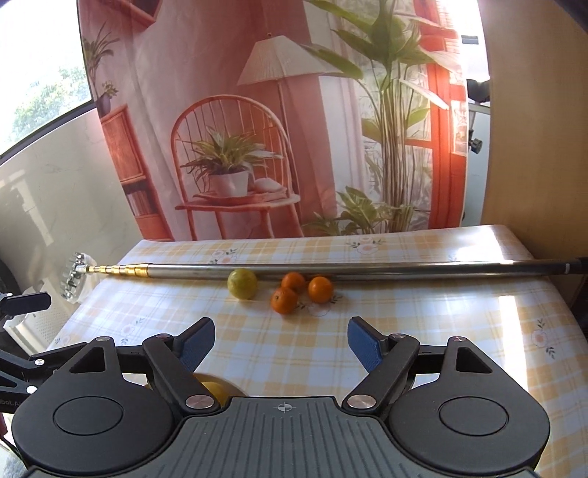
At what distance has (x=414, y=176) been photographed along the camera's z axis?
65.9 centimetres

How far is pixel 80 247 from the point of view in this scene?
1.168 meters

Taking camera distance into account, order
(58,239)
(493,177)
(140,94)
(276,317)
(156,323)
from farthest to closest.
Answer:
(58,239) > (140,94) > (493,177) > (156,323) > (276,317)

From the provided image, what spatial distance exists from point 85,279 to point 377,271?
2.349ft

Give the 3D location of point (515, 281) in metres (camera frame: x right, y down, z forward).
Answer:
(0.367, 0.038, 0.318)

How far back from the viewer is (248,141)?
74.7 cm

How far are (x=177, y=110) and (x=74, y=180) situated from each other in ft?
2.492

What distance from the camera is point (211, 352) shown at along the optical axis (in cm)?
34.9

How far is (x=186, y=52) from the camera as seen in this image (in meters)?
0.603

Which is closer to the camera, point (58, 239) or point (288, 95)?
point (288, 95)

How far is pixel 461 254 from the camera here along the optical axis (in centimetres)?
40.9

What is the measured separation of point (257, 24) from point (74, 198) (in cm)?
115.8

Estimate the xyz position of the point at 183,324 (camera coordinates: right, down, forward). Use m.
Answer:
(-0.154, 0.104, 0.403)

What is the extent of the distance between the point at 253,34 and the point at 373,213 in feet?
2.003

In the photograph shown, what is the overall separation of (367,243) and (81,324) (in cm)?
59.2

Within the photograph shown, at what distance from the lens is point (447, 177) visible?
623 mm

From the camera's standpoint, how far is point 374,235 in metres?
0.514

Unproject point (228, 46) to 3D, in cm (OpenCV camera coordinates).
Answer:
(-14.8, -57.2, 57.6)

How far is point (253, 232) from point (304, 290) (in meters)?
0.554

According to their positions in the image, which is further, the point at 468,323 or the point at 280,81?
the point at 280,81

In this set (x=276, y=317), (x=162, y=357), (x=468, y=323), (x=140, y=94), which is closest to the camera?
(x=162, y=357)

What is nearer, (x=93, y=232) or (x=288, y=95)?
(x=288, y=95)

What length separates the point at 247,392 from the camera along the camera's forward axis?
0.292 metres
